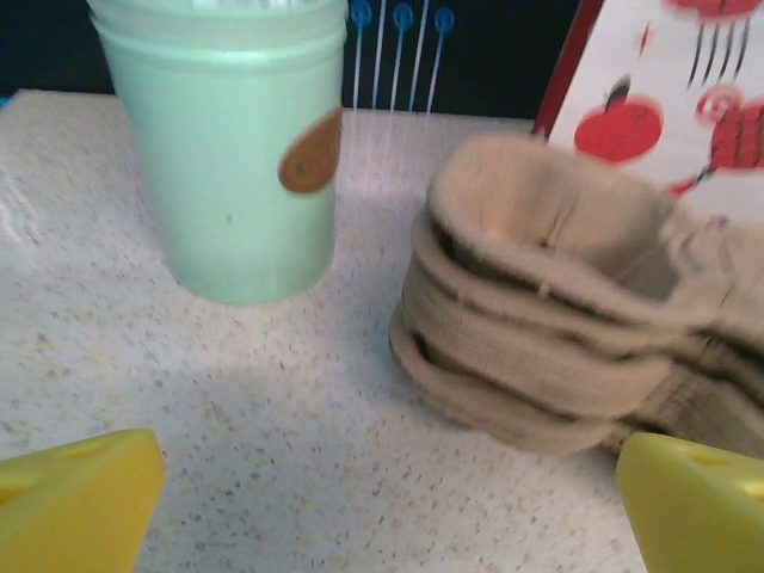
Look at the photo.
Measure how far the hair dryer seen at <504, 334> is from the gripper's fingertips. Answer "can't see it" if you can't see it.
can't see it
